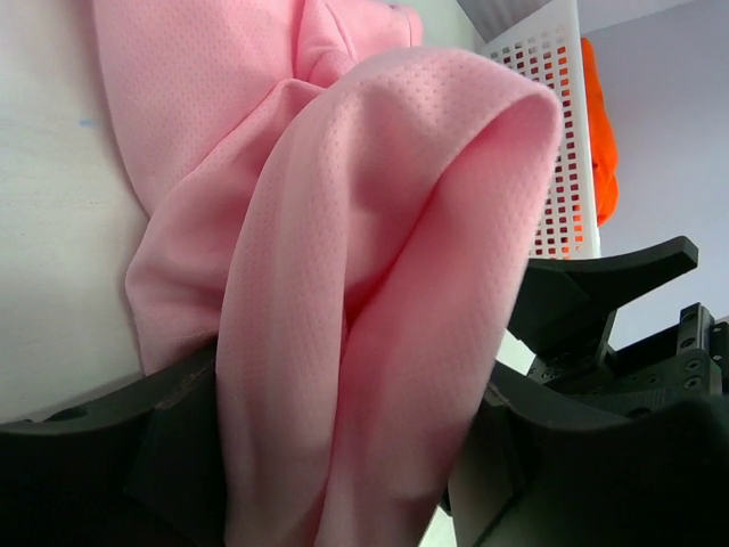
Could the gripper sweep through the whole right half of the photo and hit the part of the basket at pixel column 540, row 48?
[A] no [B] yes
B
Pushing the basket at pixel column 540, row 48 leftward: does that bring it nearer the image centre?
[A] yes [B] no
A
